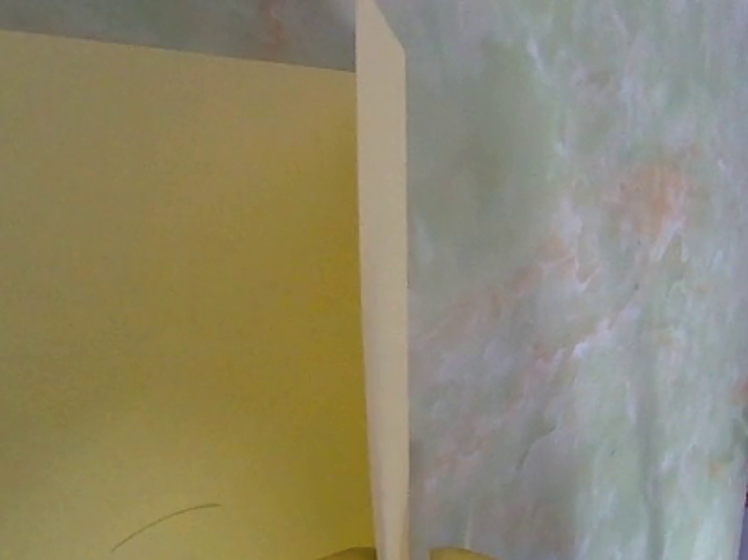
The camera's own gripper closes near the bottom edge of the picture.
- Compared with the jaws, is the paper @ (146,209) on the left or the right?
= left
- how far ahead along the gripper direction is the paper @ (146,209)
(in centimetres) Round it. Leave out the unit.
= 4
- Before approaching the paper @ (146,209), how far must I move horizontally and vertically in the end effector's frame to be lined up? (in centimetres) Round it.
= 4 to the left / 3 up
